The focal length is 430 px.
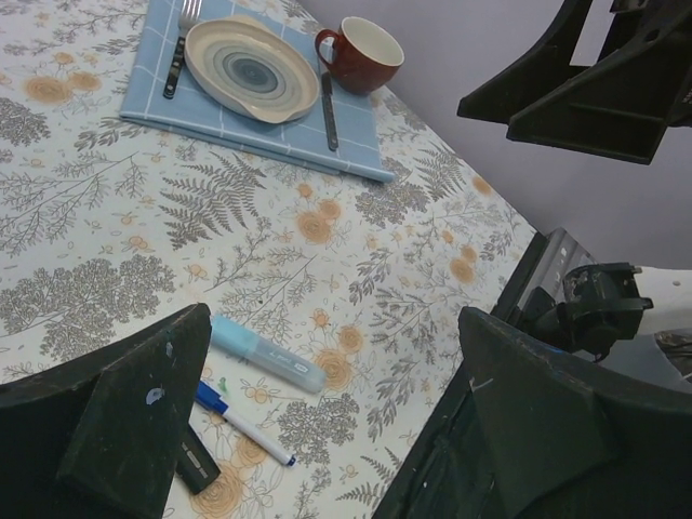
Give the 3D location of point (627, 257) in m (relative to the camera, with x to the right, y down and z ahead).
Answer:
(0.501, -0.010, 0.724)

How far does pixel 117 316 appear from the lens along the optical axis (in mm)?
351

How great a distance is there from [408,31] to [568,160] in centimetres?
35.2

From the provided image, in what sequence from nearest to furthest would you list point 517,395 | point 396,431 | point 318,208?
point 517,395 → point 396,431 → point 318,208

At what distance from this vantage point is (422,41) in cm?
73.3

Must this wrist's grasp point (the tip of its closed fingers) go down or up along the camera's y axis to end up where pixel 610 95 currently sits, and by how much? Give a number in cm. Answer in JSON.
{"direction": "up", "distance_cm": 11.1}

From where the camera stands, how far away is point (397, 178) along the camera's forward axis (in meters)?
0.626

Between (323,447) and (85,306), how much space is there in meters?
0.233

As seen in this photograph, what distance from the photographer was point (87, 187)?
0.399 m

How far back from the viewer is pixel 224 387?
1.181 ft

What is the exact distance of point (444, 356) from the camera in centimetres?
48.9

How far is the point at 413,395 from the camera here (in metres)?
0.442

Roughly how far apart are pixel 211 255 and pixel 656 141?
1.187 feet

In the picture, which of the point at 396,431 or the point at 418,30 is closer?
the point at 396,431

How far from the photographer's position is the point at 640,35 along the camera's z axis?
22.4 cm

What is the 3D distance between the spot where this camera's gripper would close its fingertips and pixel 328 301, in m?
0.307

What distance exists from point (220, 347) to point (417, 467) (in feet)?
0.720

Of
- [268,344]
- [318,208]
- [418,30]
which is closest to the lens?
[268,344]

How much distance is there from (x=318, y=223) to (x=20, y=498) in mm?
454

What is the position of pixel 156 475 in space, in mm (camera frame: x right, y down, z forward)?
(-46, 53, 106)

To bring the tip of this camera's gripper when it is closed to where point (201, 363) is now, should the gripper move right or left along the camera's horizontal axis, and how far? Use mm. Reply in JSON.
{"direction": "left", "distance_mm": 44}

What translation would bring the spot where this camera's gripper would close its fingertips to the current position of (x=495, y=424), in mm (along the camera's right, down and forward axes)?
(44, 26, -34)

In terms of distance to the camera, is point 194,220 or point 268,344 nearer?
point 268,344

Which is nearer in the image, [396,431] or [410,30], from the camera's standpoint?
[396,431]

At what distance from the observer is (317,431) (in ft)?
1.235

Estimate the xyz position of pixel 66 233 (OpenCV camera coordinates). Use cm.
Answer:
(-23.8, -2.7, 36.8)

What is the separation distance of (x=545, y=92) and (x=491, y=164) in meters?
0.465
